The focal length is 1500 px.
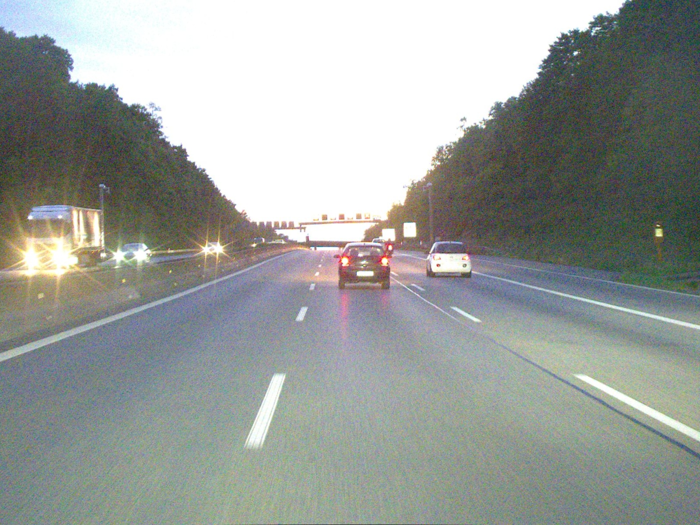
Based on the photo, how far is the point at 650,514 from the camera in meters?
8.45

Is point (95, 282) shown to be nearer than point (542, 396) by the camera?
No

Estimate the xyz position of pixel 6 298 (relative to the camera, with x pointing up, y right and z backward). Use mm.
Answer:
(-532, -5161, -22477)

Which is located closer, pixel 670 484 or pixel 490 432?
pixel 670 484

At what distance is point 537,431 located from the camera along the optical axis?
40.1 ft

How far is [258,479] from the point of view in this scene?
9.53 m

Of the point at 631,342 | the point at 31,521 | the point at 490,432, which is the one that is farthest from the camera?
the point at 631,342

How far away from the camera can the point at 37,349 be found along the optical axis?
20.3 metres

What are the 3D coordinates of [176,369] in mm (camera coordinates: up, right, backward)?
(-1241, -2033, -17503)

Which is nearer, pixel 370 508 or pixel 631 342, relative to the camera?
pixel 370 508

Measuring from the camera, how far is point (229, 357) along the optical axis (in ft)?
63.3

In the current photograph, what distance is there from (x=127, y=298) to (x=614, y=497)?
2567 centimetres

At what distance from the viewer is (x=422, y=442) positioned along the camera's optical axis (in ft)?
37.5

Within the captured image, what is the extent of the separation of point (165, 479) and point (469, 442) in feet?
9.57

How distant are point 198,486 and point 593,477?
261cm

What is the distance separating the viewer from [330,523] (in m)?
8.06

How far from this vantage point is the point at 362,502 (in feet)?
28.7

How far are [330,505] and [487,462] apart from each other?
6.83 feet

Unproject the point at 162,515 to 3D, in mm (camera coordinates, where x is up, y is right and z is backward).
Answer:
(-1401, -1047, -8377)

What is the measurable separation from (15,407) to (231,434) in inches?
108

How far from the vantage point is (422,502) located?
876 centimetres

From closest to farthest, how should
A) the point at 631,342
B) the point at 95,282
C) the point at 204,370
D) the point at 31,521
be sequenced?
the point at 31,521
the point at 204,370
the point at 631,342
the point at 95,282

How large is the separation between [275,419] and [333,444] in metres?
1.57
